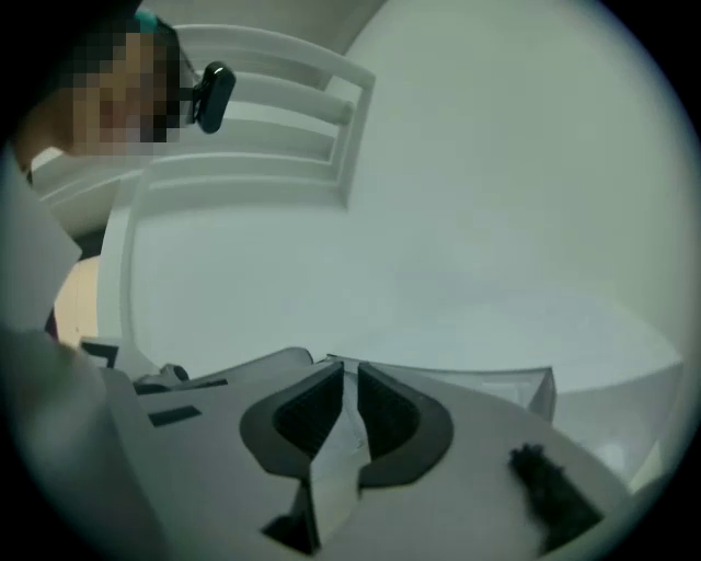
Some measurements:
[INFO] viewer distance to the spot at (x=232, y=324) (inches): 16.6
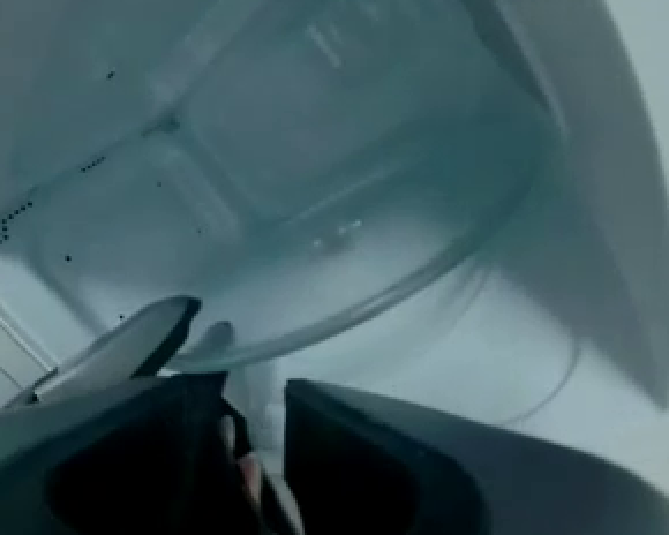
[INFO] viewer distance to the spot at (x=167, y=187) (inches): 11.9
